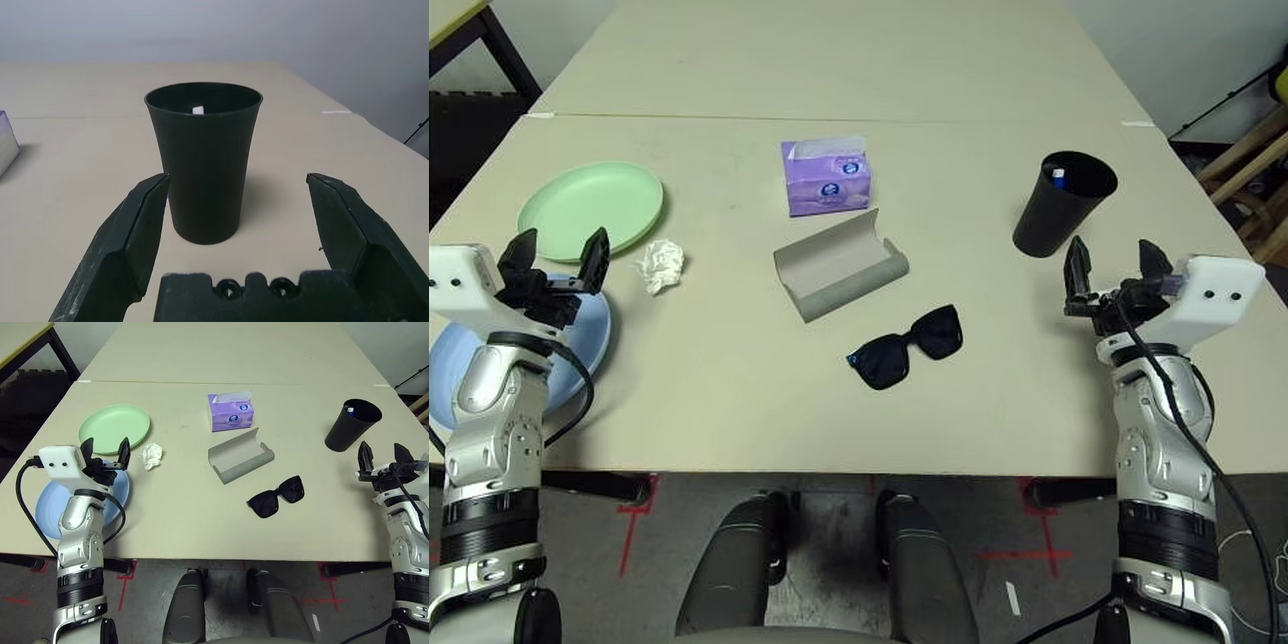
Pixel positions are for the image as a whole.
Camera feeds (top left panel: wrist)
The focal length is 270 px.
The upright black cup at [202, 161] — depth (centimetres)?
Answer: 17.7
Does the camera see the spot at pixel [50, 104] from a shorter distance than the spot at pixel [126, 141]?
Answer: no
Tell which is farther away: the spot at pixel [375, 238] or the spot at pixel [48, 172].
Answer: spot at pixel [48, 172]
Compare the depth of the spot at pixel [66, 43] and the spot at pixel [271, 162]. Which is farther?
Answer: spot at pixel [66, 43]
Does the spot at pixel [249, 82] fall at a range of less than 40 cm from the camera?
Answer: no
